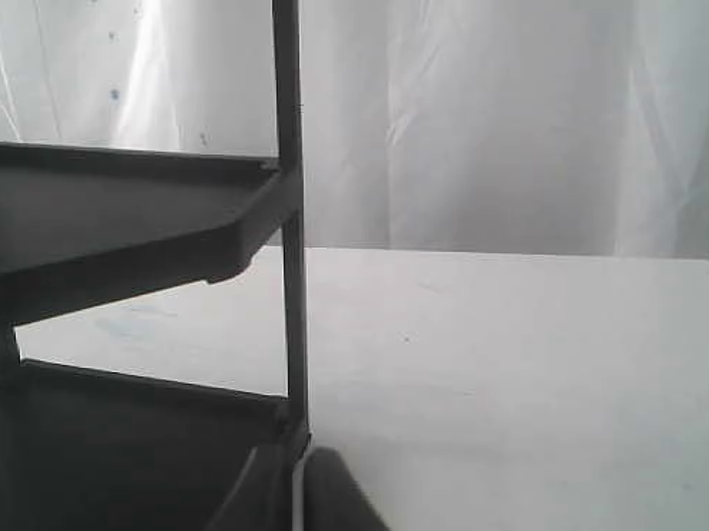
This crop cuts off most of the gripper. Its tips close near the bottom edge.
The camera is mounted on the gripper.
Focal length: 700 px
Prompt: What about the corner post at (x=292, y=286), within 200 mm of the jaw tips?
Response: no

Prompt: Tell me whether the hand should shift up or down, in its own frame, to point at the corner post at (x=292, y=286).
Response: down

